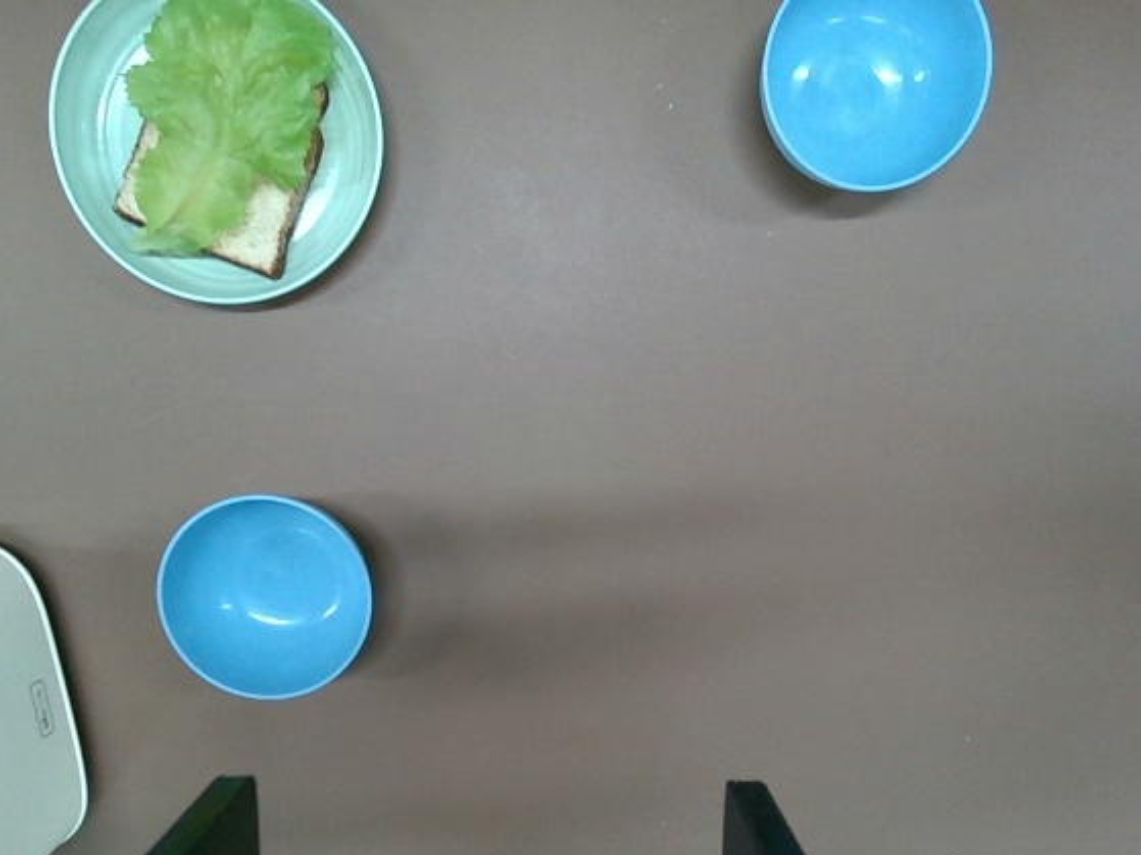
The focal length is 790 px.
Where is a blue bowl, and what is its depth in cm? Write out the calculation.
Location: (876, 86)
Opposite edges: (762, 95), (986, 95)
Apparent span = 986 − 762 = 224 px
Physical span ≈ 13.0 cm
Distance = focal length × physical span ÷ apparent span = 790 × 13.0 ÷ 224 = 45.8 cm
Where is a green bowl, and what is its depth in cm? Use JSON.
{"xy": [92, 117], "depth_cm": 48.5}
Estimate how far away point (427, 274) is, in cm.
51.7
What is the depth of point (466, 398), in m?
0.532
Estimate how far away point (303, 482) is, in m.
0.540
